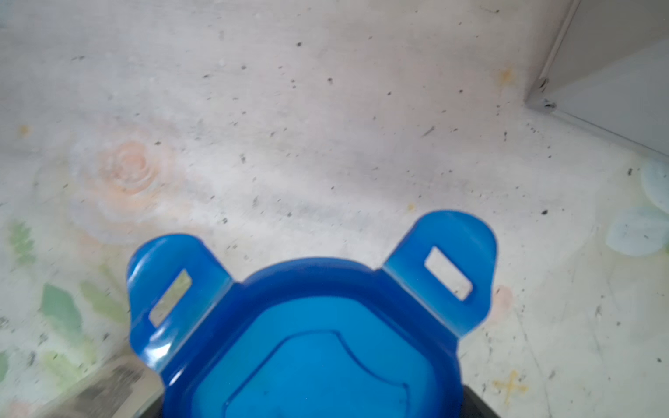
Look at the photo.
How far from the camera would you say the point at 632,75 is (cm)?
Maybe 15 cm.
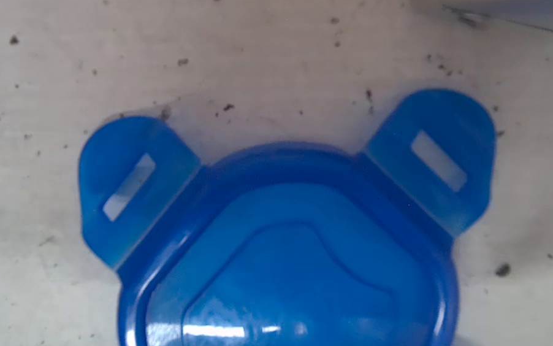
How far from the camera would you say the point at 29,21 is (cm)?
Maybe 10 cm.
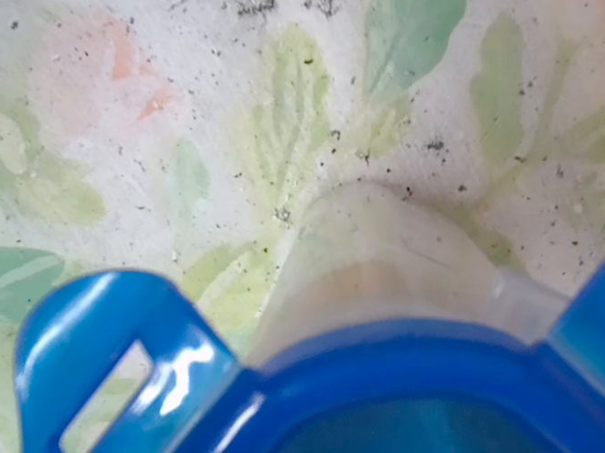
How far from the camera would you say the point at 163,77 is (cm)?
Maybe 21 cm.
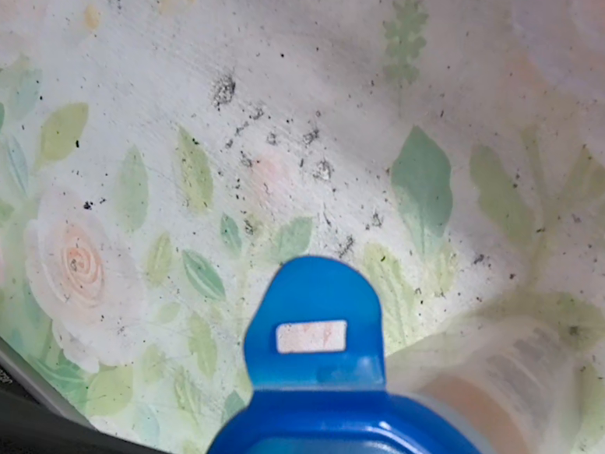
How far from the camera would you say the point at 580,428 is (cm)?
Maybe 21 cm.
